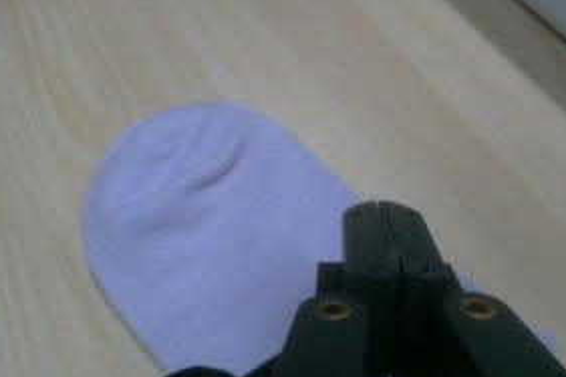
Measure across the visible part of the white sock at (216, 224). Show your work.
Physical span ≈ 8.7 cm
Edges: (127, 324), (292, 139)
Apparent span = √((292 - 127)² + (324 - 139)²) = 248 px
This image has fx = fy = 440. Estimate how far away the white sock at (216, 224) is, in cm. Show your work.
Depth = focal length × physical span / apparent span = 440 × 8.7 / 248 = 15.4 cm
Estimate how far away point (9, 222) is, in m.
0.152
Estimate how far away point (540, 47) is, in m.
0.206
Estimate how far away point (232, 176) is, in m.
0.163
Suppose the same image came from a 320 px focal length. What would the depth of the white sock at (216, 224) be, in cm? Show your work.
Depth = focal length × physical span / apparent span = 320 × 8.7 / 248 = 11.2 cm
